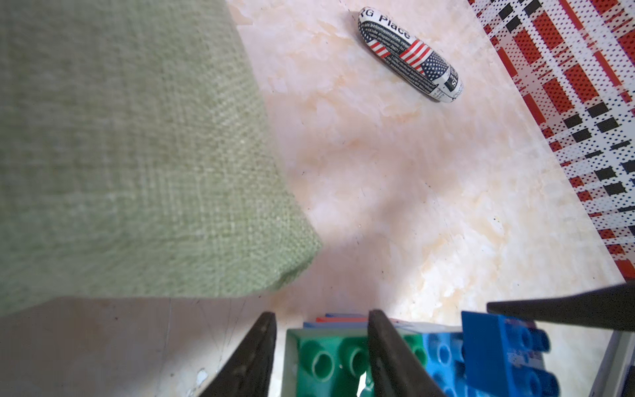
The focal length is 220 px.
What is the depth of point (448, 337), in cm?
11.8
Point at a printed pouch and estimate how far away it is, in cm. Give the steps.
Location: (409, 51)
Opposite edges: (359, 16), (458, 96)
Apparent size = √((458 − 359)² + (96 − 16)²) = 127 px
True size ≈ 15.2 cm
Depth = focal length × true size ÷ apparent size = 220 × 15.2 ÷ 127 = 26.3 cm
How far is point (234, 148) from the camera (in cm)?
6.4
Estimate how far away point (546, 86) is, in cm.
44.6
